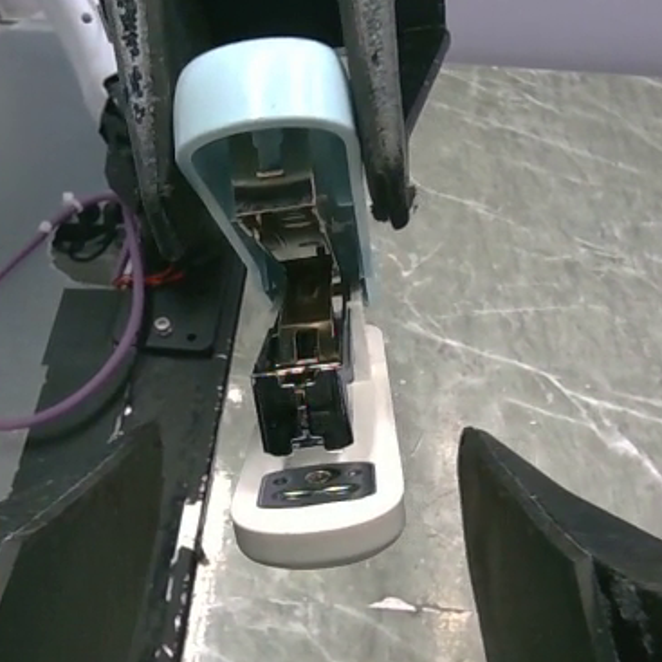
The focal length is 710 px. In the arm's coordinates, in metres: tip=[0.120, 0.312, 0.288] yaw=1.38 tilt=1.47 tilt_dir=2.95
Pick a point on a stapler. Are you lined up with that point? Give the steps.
Stapler: at (282, 166)
Where the gripper would land, going straight down: (306, 448)
Gap right in the image ≈ -0.003 m
Gap up in the image ≈ 0.018 m
Image right, in the arm's axes = (cos(yaw), sin(yaw)) = (cos(1.38), sin(1.38)) = (0.190, 0.982)
Image up, in the arm's axes = (-sin(yaw), cos(yaw)) = (-0.982, 0.190)
Move = gap right × image right + gap up × image up = -0.003 × (0.190, 0.982) + 0.018 × (-0.982, 0.190) = (-0.018, 0.000) m
New position = tip + move = (0.120, 0.312) + (-0.018, 0.000) = (0.102, 0.312) m
Length of the move = √((-0.018)² + 0.000²) = 0.018 m
Lined up (within 0.02 m)? 0.018 < 0.02, so yes
